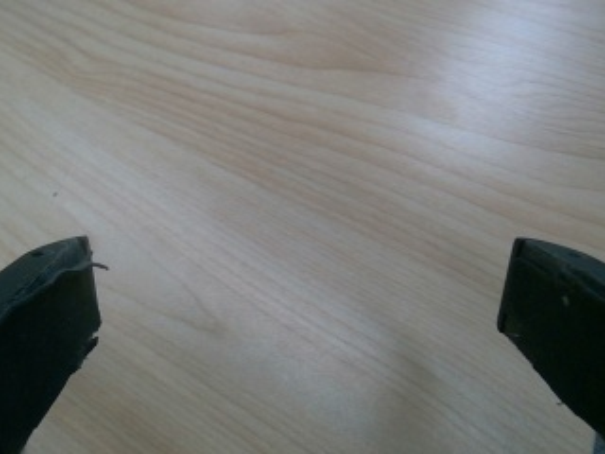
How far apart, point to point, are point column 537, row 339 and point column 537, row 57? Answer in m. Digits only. 0.161
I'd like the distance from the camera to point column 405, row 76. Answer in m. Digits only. 0.179
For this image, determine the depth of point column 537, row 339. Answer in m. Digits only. 0.084
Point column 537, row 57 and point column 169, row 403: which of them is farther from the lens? point column 537, row 57
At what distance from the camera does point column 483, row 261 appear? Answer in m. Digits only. 0.138
